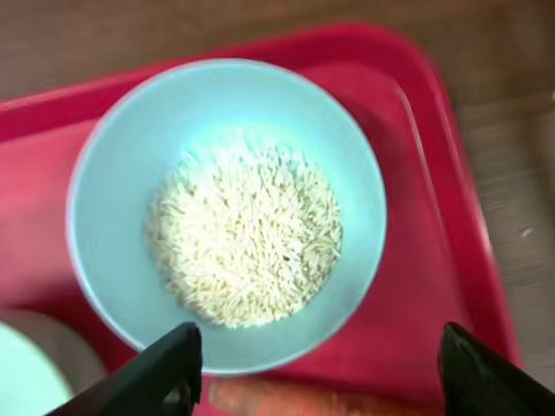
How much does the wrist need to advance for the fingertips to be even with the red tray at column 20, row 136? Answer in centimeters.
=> 10.9 centimeters
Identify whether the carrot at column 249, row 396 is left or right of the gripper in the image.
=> left
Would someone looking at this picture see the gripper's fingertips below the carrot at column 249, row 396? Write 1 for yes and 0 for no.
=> 0
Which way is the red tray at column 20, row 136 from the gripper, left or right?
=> left
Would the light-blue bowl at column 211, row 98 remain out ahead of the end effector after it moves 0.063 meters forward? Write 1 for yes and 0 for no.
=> 1
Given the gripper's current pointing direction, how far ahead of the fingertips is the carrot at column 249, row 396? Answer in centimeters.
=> 4.3 centimeters
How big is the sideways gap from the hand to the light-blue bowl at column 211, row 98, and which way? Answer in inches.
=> left: 1.8 inches
